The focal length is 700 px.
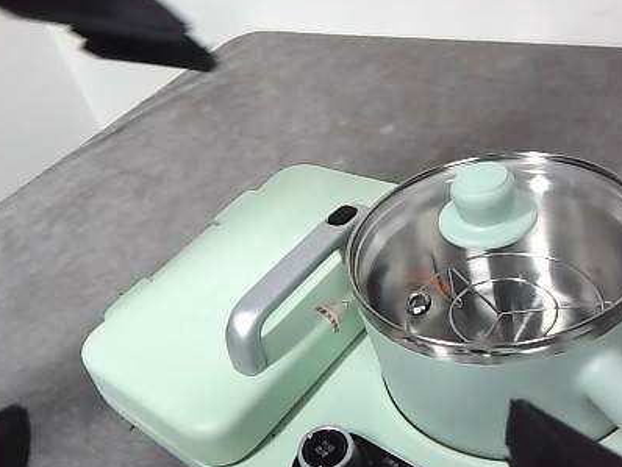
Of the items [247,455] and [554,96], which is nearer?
[247,455]

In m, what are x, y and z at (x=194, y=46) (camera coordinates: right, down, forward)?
(-0.062, -0.100, 0.378)

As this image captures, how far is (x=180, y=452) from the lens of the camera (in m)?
0.448

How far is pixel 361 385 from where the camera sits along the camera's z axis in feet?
1.456

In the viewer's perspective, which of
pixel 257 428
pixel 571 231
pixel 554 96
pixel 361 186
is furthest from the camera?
pixel 554 96

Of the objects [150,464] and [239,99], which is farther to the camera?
[239,99]

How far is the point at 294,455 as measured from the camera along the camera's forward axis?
1.364 ft

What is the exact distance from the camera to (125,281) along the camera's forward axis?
0.698m

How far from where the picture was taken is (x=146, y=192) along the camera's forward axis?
0.826 meters

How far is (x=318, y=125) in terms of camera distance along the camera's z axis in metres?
0.832

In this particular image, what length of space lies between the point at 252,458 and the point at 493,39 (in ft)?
2.071

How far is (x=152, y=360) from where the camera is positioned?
46.6cm

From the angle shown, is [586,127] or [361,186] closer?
[361,186]

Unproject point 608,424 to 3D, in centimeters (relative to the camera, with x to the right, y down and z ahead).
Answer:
(15.1, 9.7, 36.6)

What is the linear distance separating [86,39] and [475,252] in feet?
0.774

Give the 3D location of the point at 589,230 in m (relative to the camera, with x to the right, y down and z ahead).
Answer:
(0.144, -0.001, 0.377)

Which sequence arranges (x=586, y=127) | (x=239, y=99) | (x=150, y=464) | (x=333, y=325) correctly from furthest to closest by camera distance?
(x=239, y=99) → (x=586, y=127) → (x=150, y=464) → (x=333, y=325)

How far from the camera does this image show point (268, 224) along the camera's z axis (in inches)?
21.57

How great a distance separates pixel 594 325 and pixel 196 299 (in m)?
0.274

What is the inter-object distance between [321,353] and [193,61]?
196mm

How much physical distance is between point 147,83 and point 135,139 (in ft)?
1.816

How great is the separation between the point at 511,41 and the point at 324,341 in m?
0.548

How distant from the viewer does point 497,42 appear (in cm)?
85.9
